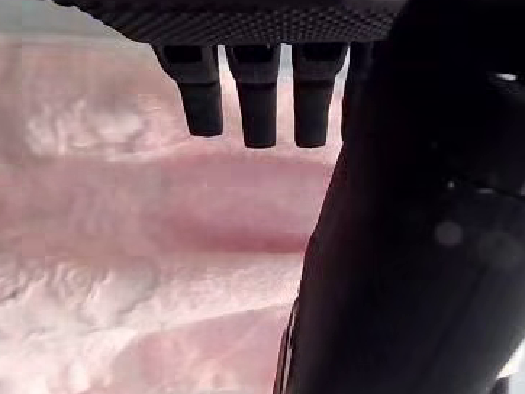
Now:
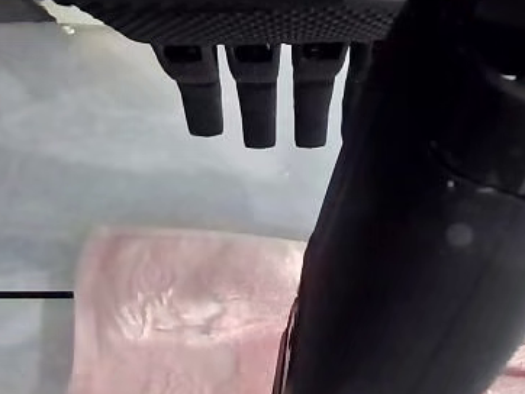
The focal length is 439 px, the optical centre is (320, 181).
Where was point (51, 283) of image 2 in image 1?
out of view
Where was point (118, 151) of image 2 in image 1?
out of view
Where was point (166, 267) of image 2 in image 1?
[74, 77]
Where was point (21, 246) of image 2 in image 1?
out of view
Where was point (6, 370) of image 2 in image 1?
out of view
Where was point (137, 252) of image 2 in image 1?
[38, 61]
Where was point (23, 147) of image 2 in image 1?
out of view
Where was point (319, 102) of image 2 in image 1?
on the gripper
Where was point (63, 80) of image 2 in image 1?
out of view
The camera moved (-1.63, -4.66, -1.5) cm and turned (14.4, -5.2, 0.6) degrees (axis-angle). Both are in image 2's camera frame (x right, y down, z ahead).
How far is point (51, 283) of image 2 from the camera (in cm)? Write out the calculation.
Same point in image 1: out of view, so can't triangulate
Depth ≈ 34.4 cm
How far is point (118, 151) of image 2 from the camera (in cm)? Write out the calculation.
Same point in image 1: out of view, so can't triangulate
Depth ≈ 35.1 cm
